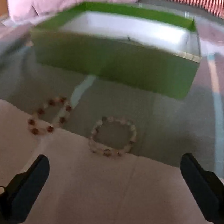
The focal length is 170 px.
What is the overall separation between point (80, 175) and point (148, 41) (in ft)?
1.036

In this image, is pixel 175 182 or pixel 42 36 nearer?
pixel 175 182

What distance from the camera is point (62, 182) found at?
6.04 inches

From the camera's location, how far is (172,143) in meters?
0.185

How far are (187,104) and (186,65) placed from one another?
64 mm

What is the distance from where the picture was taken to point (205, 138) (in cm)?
18.9

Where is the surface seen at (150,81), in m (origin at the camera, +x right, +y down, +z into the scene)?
(0.055, -0.043, 0.229)

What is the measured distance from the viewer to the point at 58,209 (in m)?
0.135

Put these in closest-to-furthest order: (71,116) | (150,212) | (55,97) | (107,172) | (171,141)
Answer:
(150,212), (107,172), (171,141), (71,116), (55,97)

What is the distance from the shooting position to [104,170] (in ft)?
0.539

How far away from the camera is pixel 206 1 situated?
66.1cm

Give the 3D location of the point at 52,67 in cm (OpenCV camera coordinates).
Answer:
(-10.7, -7.9, 27.7)

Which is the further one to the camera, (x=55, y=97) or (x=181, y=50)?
(x=181, y=50)

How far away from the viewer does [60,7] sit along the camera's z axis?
484 mm

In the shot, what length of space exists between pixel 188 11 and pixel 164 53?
2.105ft

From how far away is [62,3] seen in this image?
474 millimetres

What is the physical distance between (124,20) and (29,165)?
36.8cm

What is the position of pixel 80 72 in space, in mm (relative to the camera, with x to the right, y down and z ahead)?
(-53, -66, 268)

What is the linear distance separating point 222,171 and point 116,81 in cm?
19.9

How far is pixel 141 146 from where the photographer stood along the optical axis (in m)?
0.183

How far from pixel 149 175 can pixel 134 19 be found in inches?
13.64

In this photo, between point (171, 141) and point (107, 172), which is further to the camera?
point (171, 141)

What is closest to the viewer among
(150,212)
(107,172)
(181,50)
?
(150,212)
